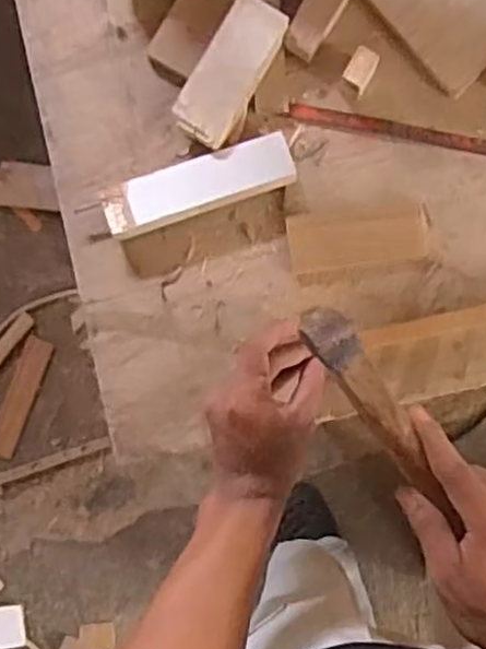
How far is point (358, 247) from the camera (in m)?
0.621
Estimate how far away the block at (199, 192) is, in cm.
61.6
